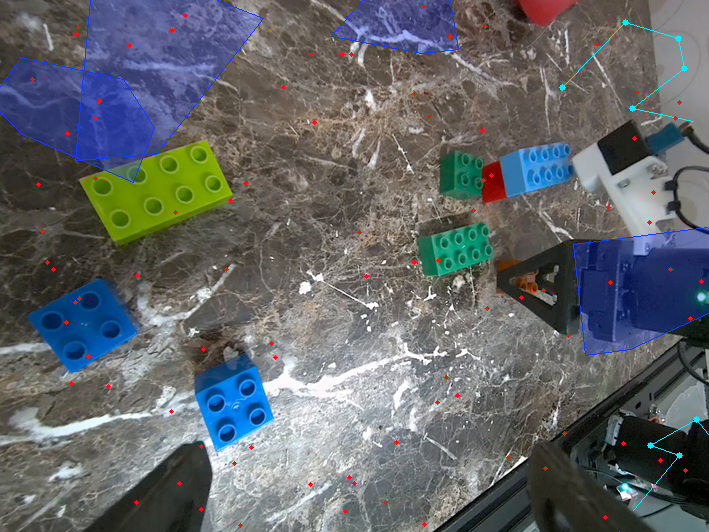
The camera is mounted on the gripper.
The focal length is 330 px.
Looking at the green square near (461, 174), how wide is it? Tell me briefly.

That'd be about 1.5 in.

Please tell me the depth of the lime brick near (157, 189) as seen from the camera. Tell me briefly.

That's 6.8 in.

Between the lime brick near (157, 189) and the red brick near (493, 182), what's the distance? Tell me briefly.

approx 10.2 in

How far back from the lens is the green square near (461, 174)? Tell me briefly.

Looks like 11.1 in.

